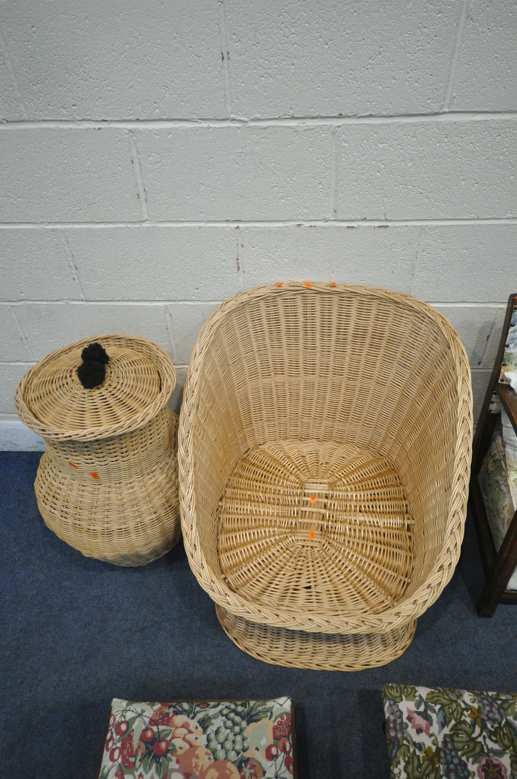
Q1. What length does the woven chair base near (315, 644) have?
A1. The longest side of the woven chair base near (315, 644) is approximately 1.3 feet.

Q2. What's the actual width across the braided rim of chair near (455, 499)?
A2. Side to side, the width of the braided rim of chair near (455, 499) is about 1.8 feet.

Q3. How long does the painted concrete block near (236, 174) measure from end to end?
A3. The estimate for the length of the painted concrete block near (236, 174) is 1.4 feet.

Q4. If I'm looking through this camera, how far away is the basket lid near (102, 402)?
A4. The basket lid near (102, 402) appears at a camera distance of 4.6 feet.

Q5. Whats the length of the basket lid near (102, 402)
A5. The physical length of the basket lid near (102, 402) comes to roughly 1.2 feet.

